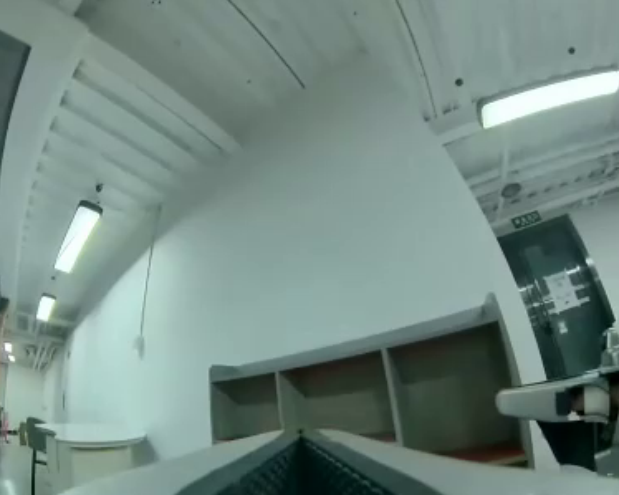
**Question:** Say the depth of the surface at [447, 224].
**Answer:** Around 27.6 inches

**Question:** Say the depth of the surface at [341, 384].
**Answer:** Around 25.2 inches

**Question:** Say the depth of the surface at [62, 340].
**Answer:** Around 129.3 inches

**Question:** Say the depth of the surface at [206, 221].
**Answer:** Around 57.4 inches

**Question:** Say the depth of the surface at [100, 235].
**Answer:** Around 85.7 inches

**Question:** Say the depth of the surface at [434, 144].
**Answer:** Around 33.4 inches

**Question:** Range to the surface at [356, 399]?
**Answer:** Around 23.6 inches

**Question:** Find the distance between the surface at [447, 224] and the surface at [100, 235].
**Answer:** Around 116.8 inches

